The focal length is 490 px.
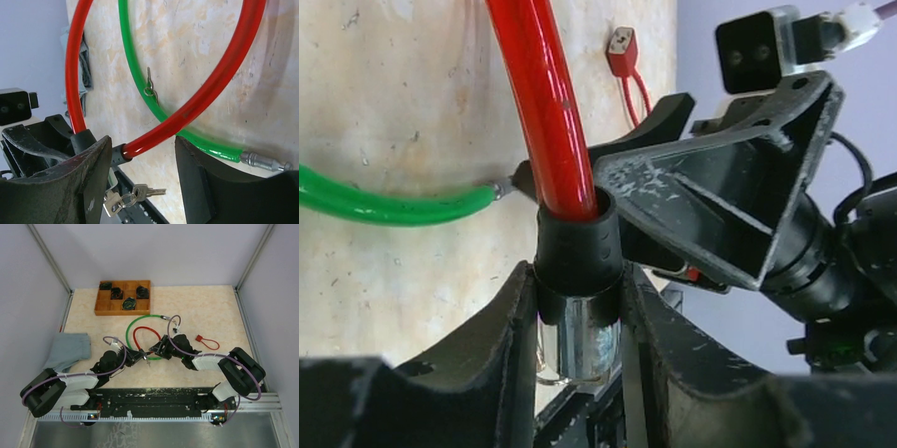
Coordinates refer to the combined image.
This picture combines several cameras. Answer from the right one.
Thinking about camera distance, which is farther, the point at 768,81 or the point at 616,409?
the point at 616,409

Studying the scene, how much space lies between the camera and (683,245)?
0.180 m

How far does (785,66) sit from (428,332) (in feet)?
0.739

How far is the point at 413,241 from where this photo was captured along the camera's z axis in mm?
216

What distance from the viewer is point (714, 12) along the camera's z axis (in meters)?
0.729

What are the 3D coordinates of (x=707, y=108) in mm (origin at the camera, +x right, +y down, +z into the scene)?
(165, -175, 742)

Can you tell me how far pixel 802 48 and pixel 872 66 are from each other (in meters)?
0.507

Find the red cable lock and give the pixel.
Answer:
[548, 73]

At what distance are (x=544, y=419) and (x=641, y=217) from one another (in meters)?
0.247

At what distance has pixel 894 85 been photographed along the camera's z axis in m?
0.663

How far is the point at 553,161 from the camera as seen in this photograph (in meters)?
0.108

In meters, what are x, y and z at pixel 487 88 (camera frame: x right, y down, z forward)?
(-0.061, -0.074, 0.265)

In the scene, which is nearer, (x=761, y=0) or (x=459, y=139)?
(x=459, y=139)

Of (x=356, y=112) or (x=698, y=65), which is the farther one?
(x=698, y=65)

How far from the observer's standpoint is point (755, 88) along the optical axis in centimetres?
27.6

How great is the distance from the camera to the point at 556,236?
4.64 inches

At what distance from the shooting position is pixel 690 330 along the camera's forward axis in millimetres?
95

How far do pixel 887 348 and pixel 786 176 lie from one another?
148mm
